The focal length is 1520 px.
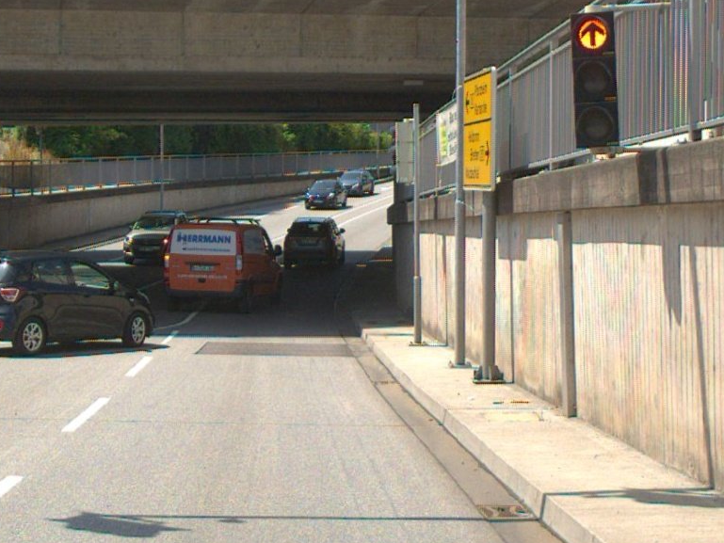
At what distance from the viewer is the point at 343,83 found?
3601cm

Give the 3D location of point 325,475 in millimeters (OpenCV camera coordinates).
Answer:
(-266, 1410, 11038)

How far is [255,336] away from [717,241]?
18.1 meters

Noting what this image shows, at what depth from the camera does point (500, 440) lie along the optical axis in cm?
1196

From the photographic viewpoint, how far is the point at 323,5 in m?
30.9

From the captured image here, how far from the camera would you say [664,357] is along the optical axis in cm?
1078

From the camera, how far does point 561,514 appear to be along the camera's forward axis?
909 cm

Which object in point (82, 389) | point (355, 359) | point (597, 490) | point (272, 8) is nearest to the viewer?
point (597, 490)

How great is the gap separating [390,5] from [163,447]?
65.0 ft

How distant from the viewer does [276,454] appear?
12197 millimetres

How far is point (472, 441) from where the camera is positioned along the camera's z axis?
12790 millimetres

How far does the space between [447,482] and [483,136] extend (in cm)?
662

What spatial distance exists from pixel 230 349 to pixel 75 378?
215 inches

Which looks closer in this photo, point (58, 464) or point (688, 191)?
point (688, 191)

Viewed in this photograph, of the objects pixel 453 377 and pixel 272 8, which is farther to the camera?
pixel 272 8

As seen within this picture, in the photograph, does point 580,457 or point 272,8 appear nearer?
point 580,457

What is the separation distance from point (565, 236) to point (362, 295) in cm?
2426

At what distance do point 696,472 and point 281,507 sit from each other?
271 cm

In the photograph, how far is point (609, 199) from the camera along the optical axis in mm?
11582

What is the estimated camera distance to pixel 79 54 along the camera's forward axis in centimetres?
3098

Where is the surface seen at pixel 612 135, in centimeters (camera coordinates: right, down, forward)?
(171, -89, 1048)

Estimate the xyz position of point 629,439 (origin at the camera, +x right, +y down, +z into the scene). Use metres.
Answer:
(2.07, 1.25, 11.89)

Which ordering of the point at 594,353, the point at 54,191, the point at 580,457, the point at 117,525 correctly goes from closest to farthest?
the point at 117,525, the point at 580,457, the point at 594,353, the point at 54,191
